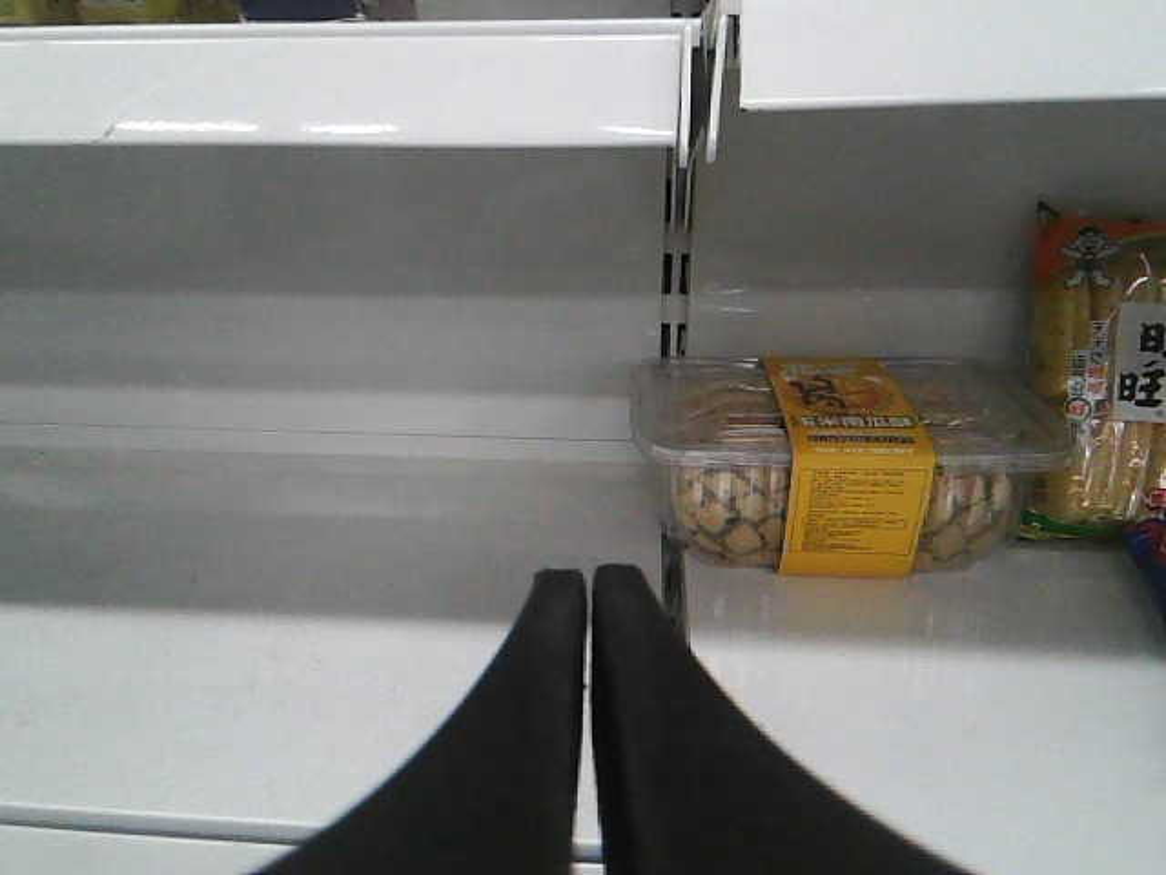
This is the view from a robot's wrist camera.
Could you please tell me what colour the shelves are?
The shelves are white.

open gripper how much for the item at pixel column 846, row 465? A rough figure will do.
About 7 centimeters, judging by the image.

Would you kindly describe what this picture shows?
The picture shows mostly empty shelves with a clear plastic container of snacks in a printed paper sleeve and some packaged food on the right, seen from behind two dark gripper fingers.

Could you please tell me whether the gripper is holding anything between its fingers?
No, the gripper is not holding anything.

